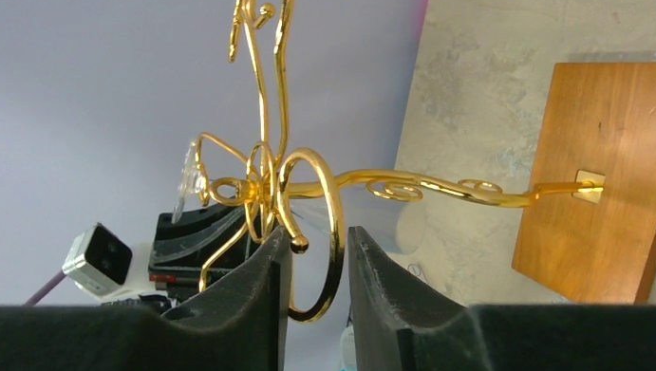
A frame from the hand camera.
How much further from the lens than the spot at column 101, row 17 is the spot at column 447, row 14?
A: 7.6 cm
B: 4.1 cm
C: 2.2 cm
A
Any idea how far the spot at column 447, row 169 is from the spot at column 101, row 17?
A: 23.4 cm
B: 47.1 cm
B
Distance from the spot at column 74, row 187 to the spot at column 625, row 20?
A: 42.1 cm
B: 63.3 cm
B
